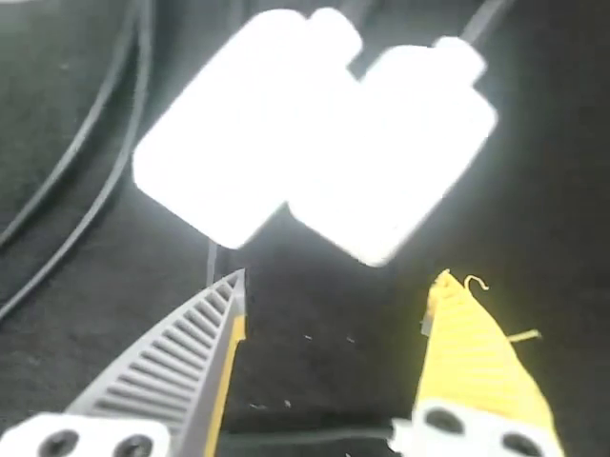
From the surface at column 449, row 299 to the surface at column 109, row 189 it is 0.098 m.
From the surface at column 361, row 141 to the surface at column 526, row 342 it is 0.103 m.
From the surface at column 315, row 294 to the surface at column 233, row 52 it is 0.078 m.
Depth-wise, the surface at column 526, row 342 exceeds the surface at column 233, row 52 by 0.057 m.
From the viewpoint of this photo, the surface at column 322, row 354 is 0.149 m away.
